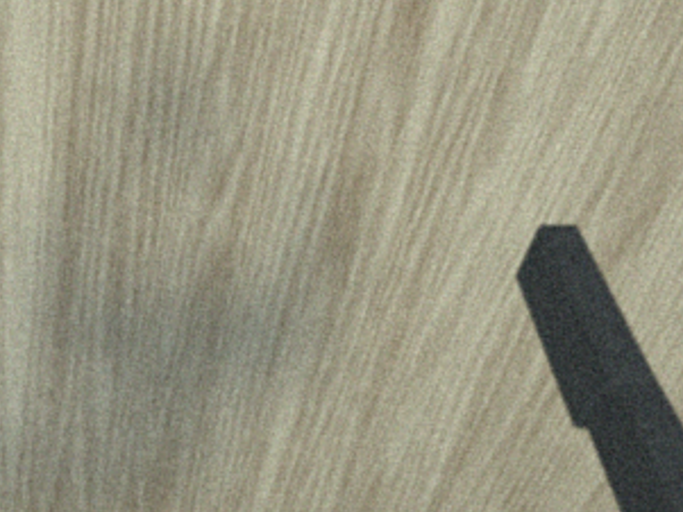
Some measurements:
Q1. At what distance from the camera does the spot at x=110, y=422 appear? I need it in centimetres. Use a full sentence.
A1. The camera sees the spot at x=110, y=422 at a depth of 49.3 cm.

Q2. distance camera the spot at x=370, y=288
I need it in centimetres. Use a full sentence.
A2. The estimated depth of the spot at x=370, y=288 from the camera is 46.0 cm.

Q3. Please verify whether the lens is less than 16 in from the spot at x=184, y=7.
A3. Yes.

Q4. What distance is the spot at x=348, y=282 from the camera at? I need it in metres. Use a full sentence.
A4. The distance from the camera to the spot at x=348, y=282 is 0.453 m.

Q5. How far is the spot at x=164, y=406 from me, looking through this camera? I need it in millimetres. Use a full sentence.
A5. From the lens, the spot at x=164, y=406 is about 493 mm away.

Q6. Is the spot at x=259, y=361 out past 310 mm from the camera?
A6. Yes.

